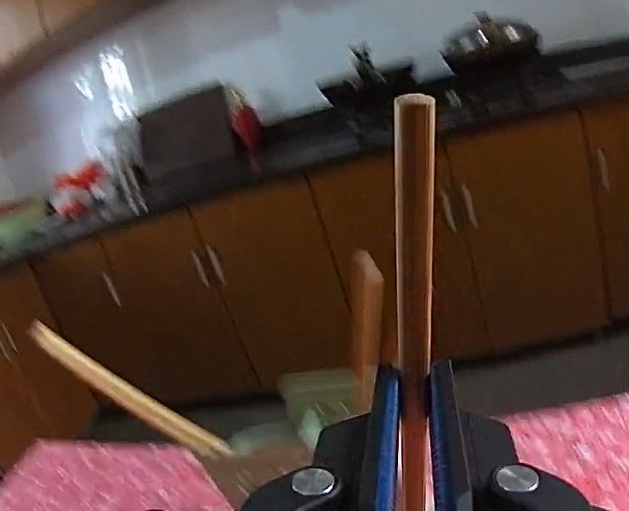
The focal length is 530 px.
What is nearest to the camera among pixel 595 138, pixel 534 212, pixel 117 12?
pixel 595 138

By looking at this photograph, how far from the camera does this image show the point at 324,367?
1.689 metres

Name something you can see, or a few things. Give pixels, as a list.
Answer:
- holder (256, 472)

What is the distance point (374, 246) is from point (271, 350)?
1.649ft

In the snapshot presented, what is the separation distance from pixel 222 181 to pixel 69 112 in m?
1.158

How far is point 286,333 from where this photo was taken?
166.5cm

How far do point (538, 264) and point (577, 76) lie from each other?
25.94 inches

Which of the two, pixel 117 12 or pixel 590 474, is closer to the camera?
pixel 590 474

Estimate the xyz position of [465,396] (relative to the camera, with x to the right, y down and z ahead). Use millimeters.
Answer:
(433, 420, 1476)

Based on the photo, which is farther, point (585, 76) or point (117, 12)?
point (117, 12)

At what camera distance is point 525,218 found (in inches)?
53.78

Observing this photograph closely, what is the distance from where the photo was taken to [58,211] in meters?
2.169

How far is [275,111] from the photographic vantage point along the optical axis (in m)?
2.002

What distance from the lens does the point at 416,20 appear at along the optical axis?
1.760m

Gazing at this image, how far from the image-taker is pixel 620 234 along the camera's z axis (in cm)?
131.7

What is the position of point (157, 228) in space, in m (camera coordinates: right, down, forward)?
(-0.498, -0.083, 1.624)

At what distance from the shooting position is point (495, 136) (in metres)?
1.306

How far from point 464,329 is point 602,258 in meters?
0.466
